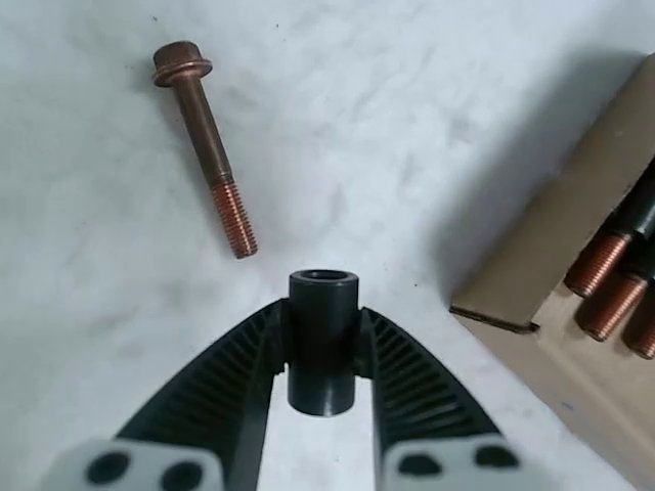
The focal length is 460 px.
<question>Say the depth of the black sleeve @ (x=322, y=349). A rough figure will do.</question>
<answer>around 12 centimeters</answer>
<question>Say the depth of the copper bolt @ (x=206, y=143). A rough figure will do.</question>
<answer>around 16 centimeters</answer>
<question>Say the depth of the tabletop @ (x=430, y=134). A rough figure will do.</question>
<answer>around 18 centimeters</answer>
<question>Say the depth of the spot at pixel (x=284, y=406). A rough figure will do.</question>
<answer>around 17 centimeters</answer>
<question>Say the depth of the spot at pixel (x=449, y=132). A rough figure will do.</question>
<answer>around 18 centimeters</answer>
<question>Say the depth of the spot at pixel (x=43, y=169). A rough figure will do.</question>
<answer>around 15 centimeters</answer>
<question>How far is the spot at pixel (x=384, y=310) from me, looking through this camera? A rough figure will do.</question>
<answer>around 18 centimeters</answer>
